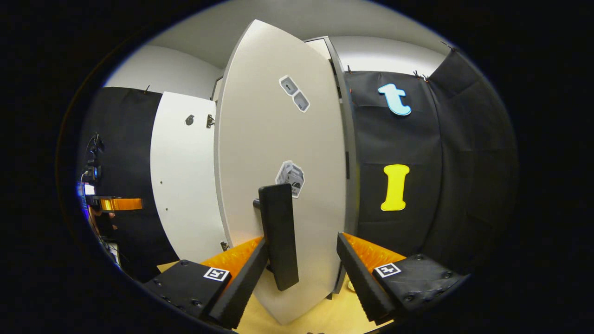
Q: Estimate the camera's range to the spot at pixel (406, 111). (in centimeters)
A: 67.3 cm from the camera.
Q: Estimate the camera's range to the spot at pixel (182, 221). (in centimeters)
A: 36.2 cm from the camera.
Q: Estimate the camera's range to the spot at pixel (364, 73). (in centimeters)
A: 76.9 cm from the camera.
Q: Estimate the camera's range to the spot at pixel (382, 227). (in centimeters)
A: 76.0 cm from the camera.
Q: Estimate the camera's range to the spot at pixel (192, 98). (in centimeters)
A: 38.9 cm from the camera.
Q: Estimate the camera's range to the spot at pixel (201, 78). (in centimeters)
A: 123.2 cm from the camera.
